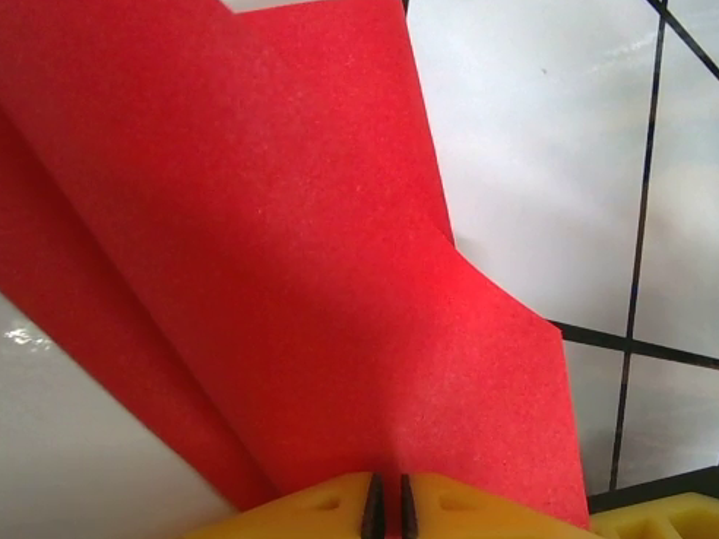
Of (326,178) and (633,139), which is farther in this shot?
(633,139)

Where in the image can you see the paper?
(298, 257)

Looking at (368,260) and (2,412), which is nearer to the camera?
(2,412)

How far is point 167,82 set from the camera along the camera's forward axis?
70 millimetres

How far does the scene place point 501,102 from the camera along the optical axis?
12.2 cm

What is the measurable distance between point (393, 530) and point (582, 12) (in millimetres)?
127

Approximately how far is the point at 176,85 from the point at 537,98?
87mm

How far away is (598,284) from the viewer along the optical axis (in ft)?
0.49

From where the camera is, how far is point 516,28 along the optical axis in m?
0.12

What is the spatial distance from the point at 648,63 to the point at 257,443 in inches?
6.02

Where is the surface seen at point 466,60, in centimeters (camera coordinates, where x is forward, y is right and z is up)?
(11.5, 2.1, 4.1)

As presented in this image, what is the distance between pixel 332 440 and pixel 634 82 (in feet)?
0.44

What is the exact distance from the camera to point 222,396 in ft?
0.26

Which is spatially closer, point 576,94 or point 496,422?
point 496,422

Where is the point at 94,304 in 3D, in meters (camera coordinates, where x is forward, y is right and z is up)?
(0.070, -0.032, -0.004)

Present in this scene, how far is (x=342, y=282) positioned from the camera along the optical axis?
0.08 m

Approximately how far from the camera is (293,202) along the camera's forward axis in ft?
0.26

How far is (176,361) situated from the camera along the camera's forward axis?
0.245ft
